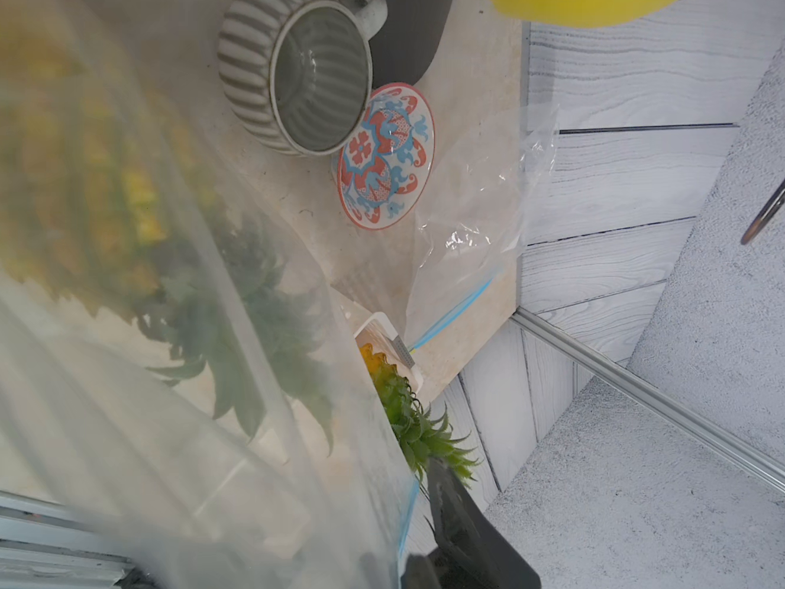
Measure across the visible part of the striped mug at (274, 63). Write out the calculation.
Real size: about 10.7 cm
Edge pixels: (217, 57), (372, 74)
Apparent size = sqrt((372 - 217)^2 + (74 - 57)^2) = 156 px
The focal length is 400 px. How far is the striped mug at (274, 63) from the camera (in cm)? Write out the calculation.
Distance from the camera = focal length * real size / apparent size = 400 * 10.7 / 156 = 27.4 cm
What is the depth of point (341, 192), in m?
0.38
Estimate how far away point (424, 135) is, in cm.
39.5
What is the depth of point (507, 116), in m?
0.54
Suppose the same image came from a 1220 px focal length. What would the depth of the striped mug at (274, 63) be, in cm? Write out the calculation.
Distance from the camera = focal length * real size / apparent size = 1220 * 10.7 / 156 = 83.7 cm
